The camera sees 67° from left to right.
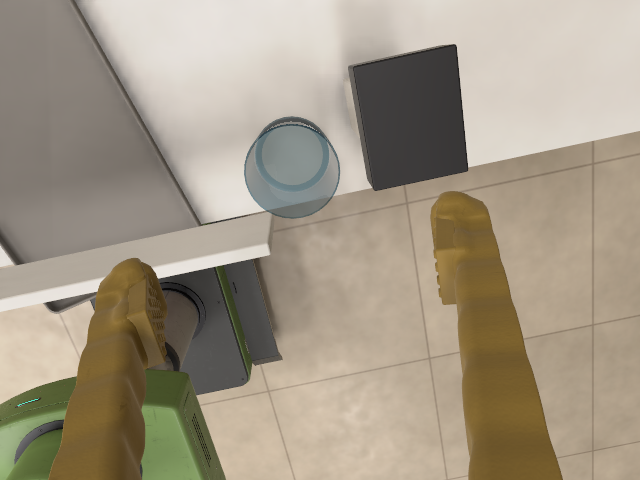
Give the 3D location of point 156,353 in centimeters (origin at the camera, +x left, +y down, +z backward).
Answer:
(4.7, 3.3, -14.0)

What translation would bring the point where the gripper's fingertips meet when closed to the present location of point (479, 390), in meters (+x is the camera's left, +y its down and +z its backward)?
(-0.036, 0.020, 0.092)

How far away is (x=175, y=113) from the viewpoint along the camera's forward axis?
1.900 ft

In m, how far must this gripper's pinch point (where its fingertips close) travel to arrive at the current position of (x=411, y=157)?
0.24

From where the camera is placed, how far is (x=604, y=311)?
172.1 centimetres

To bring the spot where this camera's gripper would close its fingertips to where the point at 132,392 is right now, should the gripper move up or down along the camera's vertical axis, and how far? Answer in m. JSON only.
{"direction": "down", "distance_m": 0.029}

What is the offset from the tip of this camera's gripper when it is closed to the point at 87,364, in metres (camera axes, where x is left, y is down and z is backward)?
(0.047, 0.024, 0.057)

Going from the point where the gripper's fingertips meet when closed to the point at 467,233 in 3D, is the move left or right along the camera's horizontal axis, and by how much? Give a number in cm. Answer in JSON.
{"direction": "right", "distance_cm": 5.2}

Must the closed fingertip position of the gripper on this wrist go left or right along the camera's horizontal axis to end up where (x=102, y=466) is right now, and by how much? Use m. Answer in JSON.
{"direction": "left", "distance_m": 0.029}

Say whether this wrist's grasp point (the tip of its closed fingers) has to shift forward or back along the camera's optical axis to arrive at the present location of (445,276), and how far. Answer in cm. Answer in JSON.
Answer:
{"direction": "back", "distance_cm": 3.8}

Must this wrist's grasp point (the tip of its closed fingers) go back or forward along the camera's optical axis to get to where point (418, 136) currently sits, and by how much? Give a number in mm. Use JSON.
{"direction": "forward", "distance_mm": 211}

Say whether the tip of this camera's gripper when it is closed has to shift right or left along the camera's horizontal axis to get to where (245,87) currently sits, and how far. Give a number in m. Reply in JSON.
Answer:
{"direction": "left", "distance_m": 0.080}

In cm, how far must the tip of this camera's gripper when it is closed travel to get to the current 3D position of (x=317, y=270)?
143.4

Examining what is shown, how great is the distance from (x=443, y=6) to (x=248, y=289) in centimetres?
104.9

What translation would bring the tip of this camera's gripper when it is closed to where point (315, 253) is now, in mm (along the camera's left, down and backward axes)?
(6, 39, -1409)

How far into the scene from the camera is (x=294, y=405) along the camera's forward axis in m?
1.79

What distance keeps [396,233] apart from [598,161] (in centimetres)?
67.2

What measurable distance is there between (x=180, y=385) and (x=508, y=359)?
0.82 metres

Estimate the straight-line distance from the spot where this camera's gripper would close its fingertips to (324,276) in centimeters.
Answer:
144.5

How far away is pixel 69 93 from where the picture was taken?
0.56 metres
